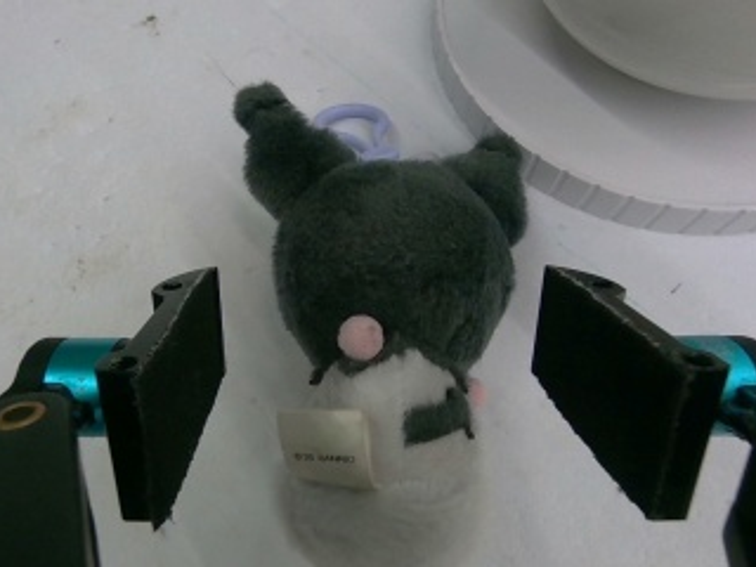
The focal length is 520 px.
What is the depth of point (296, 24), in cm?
20.9
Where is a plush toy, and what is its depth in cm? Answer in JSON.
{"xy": [400, 230], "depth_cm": 11.7}
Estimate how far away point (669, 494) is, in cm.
7.1
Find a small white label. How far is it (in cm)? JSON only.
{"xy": [324, 435], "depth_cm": 9.7}
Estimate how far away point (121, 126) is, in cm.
20.4
